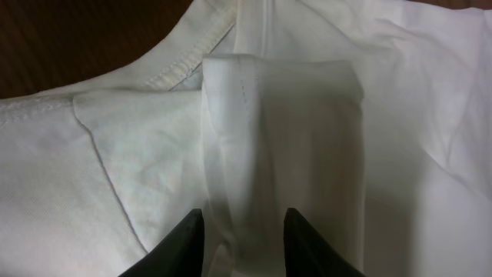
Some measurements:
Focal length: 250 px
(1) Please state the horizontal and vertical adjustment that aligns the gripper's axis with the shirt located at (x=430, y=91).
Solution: right: 11.9 centimeters, up: 3.2 centimeters
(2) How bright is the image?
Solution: The image is fairly dim, with the lower middle in shadow.
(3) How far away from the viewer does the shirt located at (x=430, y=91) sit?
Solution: approximately 15.8 centimeters
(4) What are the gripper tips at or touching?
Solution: Pale, off-white fabric
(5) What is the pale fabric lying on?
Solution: A dark brown surface
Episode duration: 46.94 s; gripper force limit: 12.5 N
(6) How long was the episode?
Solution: The episode lasted 46.94 s.
